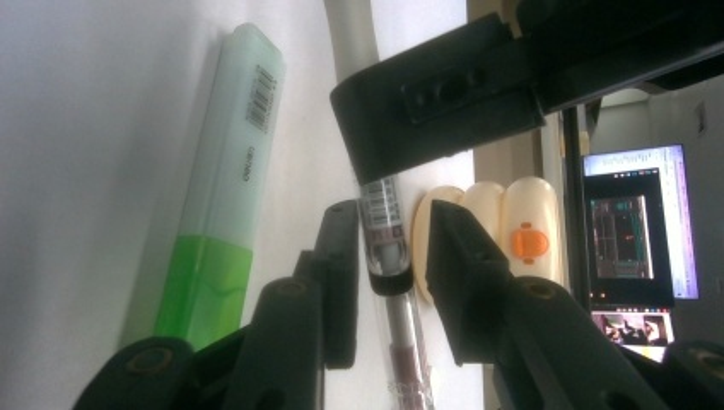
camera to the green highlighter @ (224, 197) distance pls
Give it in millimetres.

113

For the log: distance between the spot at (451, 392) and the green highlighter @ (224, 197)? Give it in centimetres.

31.3

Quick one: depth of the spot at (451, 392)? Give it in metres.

0.341

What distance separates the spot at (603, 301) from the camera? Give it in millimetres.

1696

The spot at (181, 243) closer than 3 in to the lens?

no

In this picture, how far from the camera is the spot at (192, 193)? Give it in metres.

0.112

